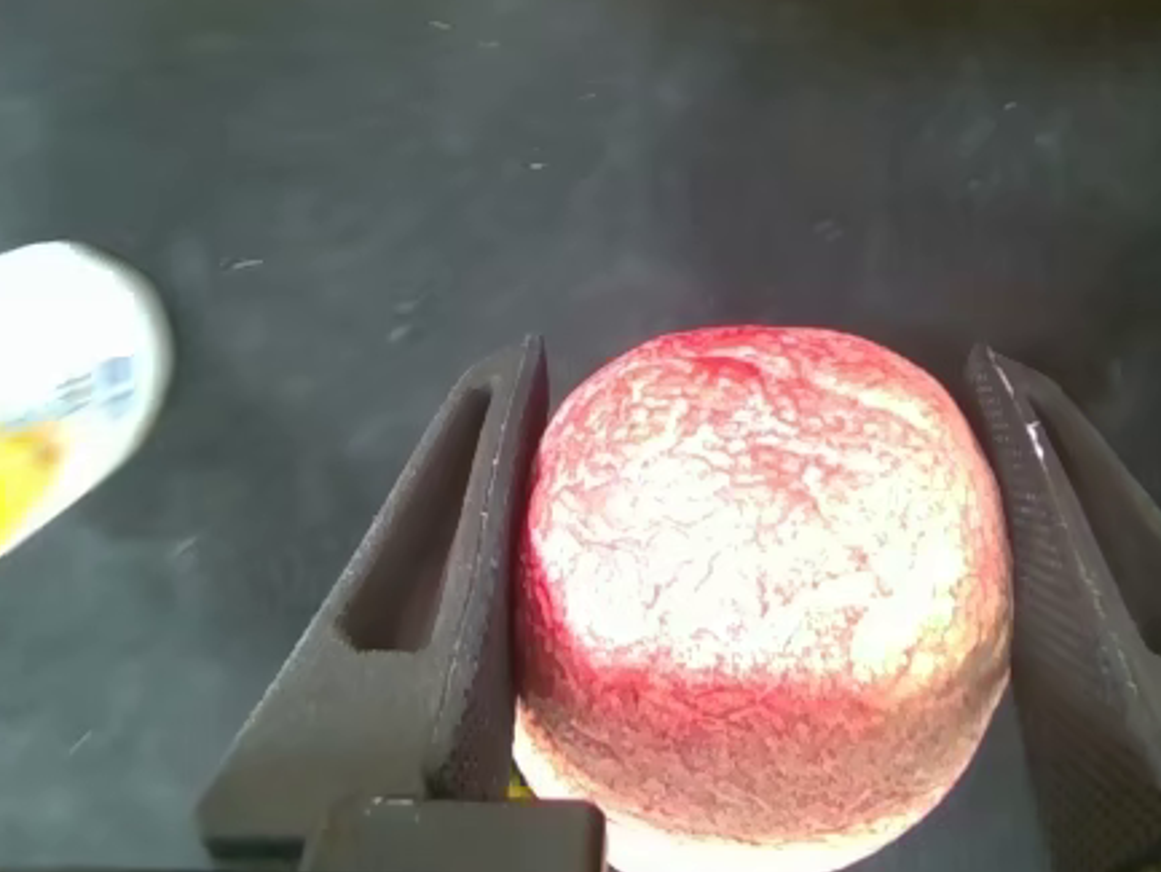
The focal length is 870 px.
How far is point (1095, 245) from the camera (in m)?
0.144
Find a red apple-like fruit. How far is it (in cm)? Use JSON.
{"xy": [760, 621], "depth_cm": 8.0}
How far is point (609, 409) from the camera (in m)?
0.096
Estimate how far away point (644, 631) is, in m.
0.081
